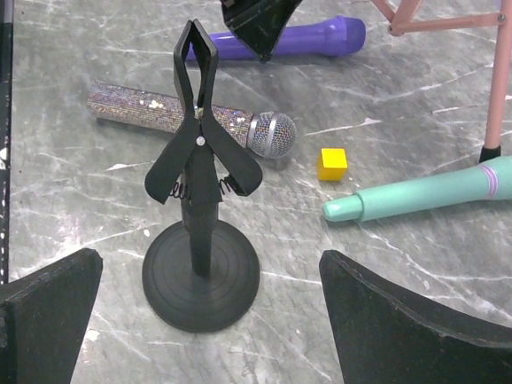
The distance from the gripper fingertips to the black round-base stand located at <200, 303> is what? Use a full sentence. Right now, the black round-base stand located at <200, 303> is 205 millimetres from the gripper tips.
tool tip to the purple microphone located at <333, 37>, distance please
Use a full sentence. Measured at the fingertips, my distance to the purple microphone located at <333, 37> is 429 millimetres.
Distance from the jaw tips to the clip stand located at <200, 266> along the approach axis? Use a full sentence. The along-axis distance from the fingertips to the clip stand located at <200, 266> works out to 94 millimetres.
Does the end effector need a leftward or rightward shift to align with the teal microphone located at <506, 176>? Use a full sentence. Relative to my fingers, the teal microphone located at <506, 176> is on my right.
